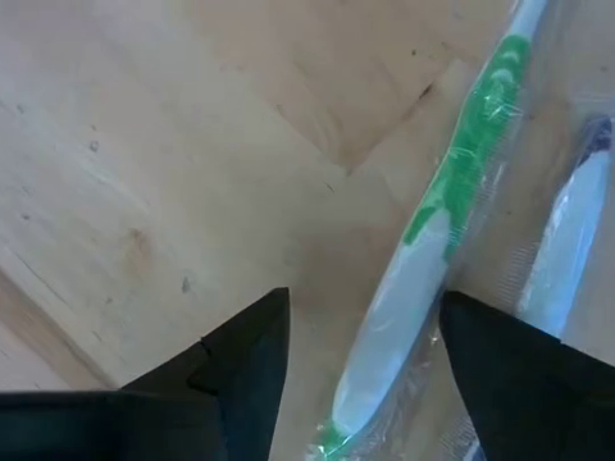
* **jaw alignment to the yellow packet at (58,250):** No yellow packet in this image.
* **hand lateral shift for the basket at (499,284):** Can't see any basket.
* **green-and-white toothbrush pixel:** (455,192)
